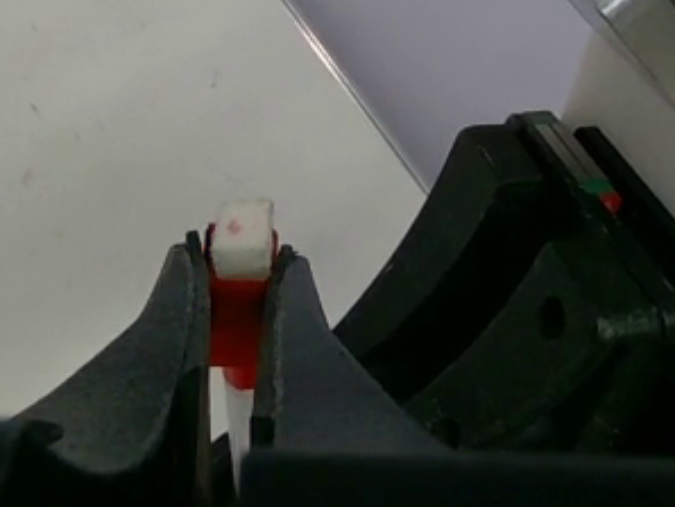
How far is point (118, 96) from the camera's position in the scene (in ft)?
1.845

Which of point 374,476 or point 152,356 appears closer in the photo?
point 374,476

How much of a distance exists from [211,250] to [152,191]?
429 millimetres

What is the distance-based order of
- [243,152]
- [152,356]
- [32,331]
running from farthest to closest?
[243,152], [32,331], [152,356]

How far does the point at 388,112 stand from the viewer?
786 mm

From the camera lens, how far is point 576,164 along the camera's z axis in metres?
0.177

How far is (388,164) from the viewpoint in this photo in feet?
2.390

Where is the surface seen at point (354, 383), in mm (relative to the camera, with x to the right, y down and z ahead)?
(2, 13, 92)

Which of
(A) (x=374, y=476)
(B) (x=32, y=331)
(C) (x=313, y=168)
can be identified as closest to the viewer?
(A) (x=374, y=476)

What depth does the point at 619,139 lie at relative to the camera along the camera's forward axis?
0.581 ft

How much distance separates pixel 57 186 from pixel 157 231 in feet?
0.225

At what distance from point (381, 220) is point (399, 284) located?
0.506 metres

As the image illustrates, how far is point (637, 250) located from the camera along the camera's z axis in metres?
0.161

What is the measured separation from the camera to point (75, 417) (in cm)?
8.0

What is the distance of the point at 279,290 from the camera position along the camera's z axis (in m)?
0.122

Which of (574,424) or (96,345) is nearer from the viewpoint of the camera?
(574,424)

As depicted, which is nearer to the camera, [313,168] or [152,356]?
[152,356]

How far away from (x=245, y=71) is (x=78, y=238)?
215 millimetres

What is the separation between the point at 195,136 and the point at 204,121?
0.018 meters

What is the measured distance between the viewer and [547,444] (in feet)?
0.548

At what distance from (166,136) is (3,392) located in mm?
207

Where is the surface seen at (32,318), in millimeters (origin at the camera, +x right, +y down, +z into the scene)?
(-162, 34, 467)

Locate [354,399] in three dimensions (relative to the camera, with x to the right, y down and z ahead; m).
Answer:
(0.001, 0.014, 0.088)
